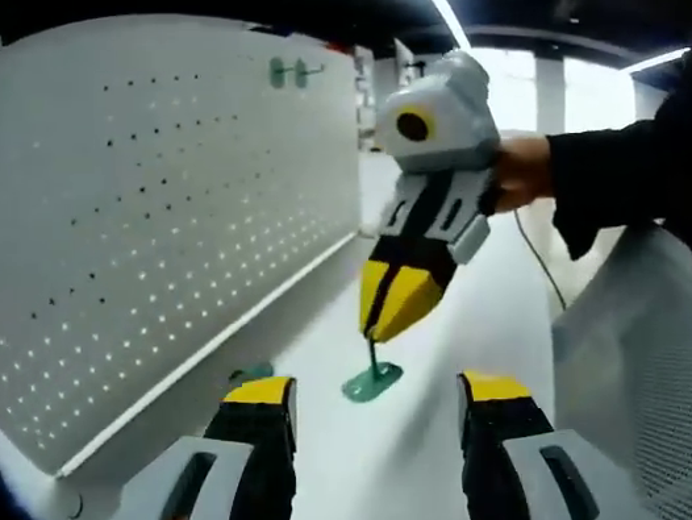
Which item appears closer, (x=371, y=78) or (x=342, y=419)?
(x=342, y=419)

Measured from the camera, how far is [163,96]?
0.194m

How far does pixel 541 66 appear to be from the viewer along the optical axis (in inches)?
119.68

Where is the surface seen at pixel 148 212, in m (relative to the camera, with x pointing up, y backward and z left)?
(0.042, -0.217, 0.192)

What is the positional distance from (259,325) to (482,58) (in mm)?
5424

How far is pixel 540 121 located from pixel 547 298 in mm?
5006

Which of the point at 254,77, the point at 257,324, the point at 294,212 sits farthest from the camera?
the point at 294,212

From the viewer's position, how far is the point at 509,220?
0.587m

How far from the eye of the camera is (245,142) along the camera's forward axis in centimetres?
30.3

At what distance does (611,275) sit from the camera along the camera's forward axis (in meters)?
0.197

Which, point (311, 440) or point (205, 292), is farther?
point (205, 292)

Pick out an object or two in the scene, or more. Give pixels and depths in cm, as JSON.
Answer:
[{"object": "green hook", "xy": [292, 71], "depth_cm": 33.1}, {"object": "large white pegboard", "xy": [145, 213], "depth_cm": 21.5}]

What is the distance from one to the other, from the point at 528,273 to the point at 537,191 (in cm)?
23.7

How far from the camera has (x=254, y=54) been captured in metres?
0.267

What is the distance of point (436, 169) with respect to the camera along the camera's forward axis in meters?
0.189

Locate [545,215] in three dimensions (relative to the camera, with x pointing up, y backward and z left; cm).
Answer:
(11.5, -60.5, -53.1)

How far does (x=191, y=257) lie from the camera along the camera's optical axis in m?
0.272

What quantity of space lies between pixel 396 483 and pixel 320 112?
48.3 cm
